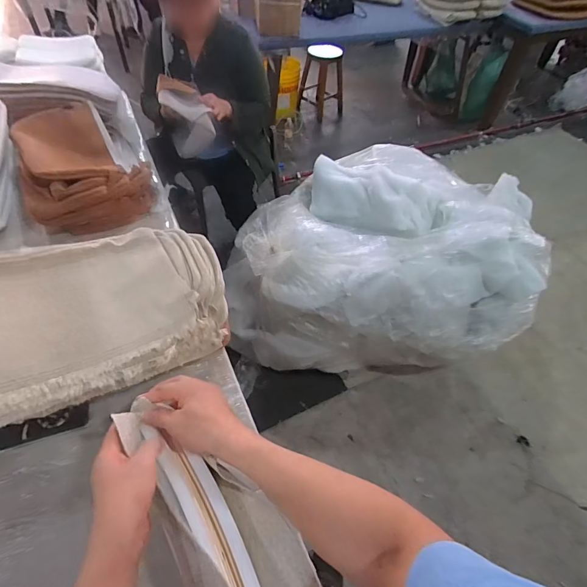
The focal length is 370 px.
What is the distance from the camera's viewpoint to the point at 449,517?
1.36m

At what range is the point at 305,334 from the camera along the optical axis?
4.457 feet

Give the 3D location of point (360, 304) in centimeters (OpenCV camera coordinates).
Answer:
(22.3, 3.6, 124.0)

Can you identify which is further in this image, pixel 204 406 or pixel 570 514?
pixel 570 514

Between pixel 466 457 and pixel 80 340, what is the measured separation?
1.39 metres

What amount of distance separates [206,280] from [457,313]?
938 millimetres

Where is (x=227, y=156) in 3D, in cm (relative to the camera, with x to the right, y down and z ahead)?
(-28.5, -59.0, 160.0)

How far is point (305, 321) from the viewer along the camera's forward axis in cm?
130.4

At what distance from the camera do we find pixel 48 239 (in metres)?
1.03

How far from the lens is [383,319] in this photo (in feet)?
4.11

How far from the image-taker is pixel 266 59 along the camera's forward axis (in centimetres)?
216.5

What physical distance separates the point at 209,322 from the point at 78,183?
58.1cm

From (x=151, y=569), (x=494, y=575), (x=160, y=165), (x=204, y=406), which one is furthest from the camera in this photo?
(x=160, y=165)

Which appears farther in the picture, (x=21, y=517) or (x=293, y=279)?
(x=293, y=279)

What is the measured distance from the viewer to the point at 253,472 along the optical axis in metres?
0.44

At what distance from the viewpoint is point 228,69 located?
142.6 centimetres

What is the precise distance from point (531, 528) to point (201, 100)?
1849 millimetres

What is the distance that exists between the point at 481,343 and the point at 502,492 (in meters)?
0.54

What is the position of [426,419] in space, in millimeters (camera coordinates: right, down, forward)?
(540, 512, 1504)

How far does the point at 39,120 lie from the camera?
1109 millimetres

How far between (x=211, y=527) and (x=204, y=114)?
3.948ft

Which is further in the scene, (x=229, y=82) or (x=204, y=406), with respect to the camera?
(x=229, y=82)

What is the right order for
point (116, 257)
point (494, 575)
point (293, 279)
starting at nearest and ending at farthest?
point (494, 575), point (116, 257), point (293, 279)
